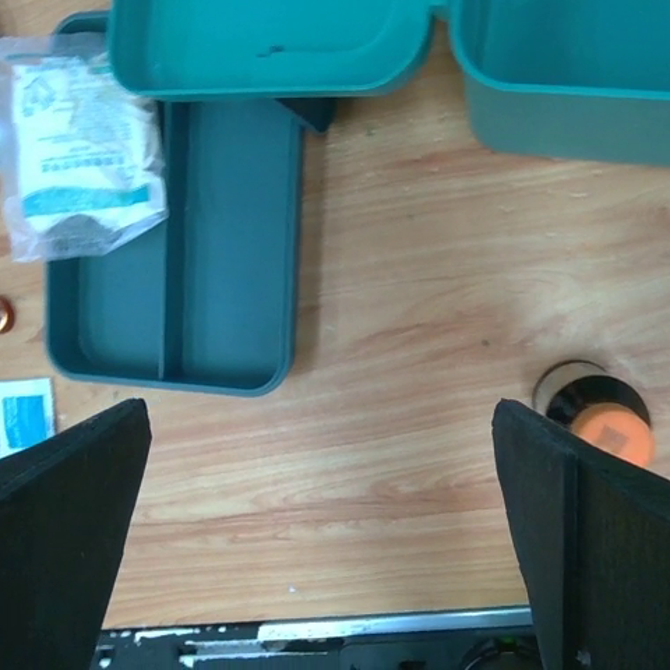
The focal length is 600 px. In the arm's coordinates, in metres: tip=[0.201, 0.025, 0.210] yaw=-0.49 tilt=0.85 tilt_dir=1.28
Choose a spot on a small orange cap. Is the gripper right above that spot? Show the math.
Small orange cap: pixel (609, 426)
Spot straight below the gripper: (410, 352)
Gap right in the picture ≈ 0.088 m
Gap up in the picture ≈ -0.020 m
Picture right, in the arm's axes = (cos(yaw), sin(yaw)) = (cos(-0.49), sin(-0.49)) = (0.882, -0.471)
Picture up, in the arm's axes = (-sin(yaw), cos(yaw)) = (0.471, 0.882)
Move = gap right · picture right + gap up · picture up = 0.088 · (0.882, -0.471) + (-0.020) · (0.471, 0.882) = (0.068, -0.059) m
Target = tip + move = (0.201, 0.025) + (0.068, -0.059) = (0.269, -0.034) m
Length of the move = √(0.068² + (-0.059)²) = 0.090 m
Lined up (within 0.02 m)? 0.090 ≥ 0.02, so no
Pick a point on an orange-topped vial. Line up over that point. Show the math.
Orange-topped vial: pixel (585, 398)
Spot straight below the gripper: (410, 352)
Gap right in the picture ≈ 0.083 m
Gap up in the picture ≈ -0.013 m
Picture right, in the arm's axes = (cos(yaw), sin(yaw)) = (cos(-0.49), sin(-0.49)) = (0.882, -0.471)
Picture up, in the arm's axes = (-sin(yaw), cos(yaw)) = (0.471, 0.882)
Move = gap right · picture right + gap up · picture up = 0.083 · (0.882, -0.471) + (-0.013) · (0.471, 0.882) = (0.067, -0.051) m
Target = tip + move = (0.201, 0.025) + (0.067, -0.051) = (0.268, -0.026) m
Length of the move = √(0.067² + (-0.051)²) = 0.084 m
Already lined up (within 0.02 m)? 0.084 ≥ 0.02, so no
